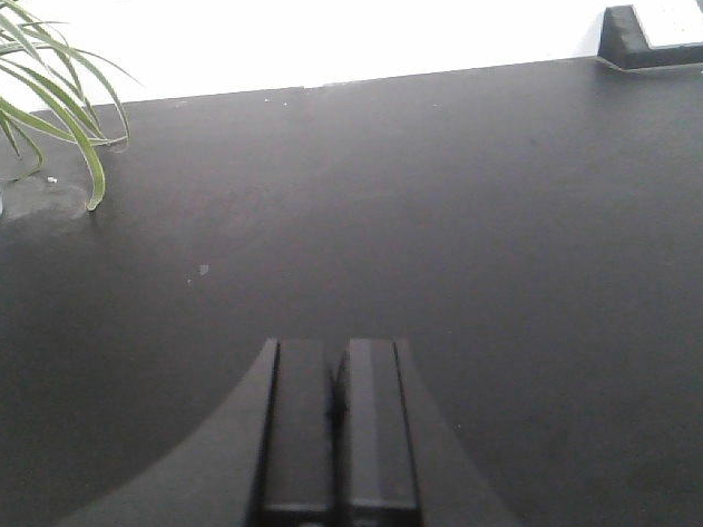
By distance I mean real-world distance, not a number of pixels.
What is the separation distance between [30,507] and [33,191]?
420mm

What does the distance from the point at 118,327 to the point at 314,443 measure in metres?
0.319

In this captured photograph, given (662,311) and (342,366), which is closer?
(342,366)

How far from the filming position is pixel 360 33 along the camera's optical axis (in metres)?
0.807

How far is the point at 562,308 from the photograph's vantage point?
0.345 meters

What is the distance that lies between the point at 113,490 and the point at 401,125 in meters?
0.496

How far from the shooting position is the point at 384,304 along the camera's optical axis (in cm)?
36.5

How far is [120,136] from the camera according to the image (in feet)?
2.291

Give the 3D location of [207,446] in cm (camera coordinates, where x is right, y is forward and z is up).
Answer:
(-2.1, 8.2, -2.7)

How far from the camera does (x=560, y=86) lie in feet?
2.295

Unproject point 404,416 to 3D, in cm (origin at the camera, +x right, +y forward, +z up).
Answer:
(0.9, 9.4, -2.5)

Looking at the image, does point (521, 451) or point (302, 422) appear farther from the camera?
point (521, 451)

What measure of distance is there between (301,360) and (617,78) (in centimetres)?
73.2

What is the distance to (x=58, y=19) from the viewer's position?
758 mm

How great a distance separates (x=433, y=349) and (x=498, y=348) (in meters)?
0.036

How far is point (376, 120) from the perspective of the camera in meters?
0.664

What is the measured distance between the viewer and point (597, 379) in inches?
11.59

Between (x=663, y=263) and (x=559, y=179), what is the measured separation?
138 mm

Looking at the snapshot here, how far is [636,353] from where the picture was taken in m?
0.308

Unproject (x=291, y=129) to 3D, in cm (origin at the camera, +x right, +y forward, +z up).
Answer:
(-7.4, 67.0, 16.5)

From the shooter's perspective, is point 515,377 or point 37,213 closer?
point 515,377

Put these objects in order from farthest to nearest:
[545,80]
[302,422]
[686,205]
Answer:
[545,80] > [686,205] > [302,422]

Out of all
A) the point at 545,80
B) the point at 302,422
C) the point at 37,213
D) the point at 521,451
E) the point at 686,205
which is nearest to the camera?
the point at 302,422
